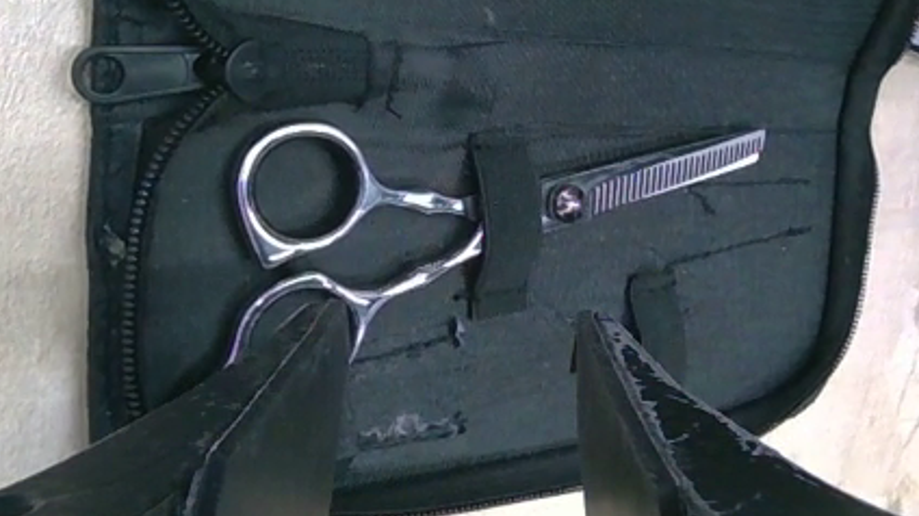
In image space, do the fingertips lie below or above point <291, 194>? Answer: below
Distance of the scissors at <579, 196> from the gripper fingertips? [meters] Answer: 0.072
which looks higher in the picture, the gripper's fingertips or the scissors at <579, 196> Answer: the scissors at <579, 196>
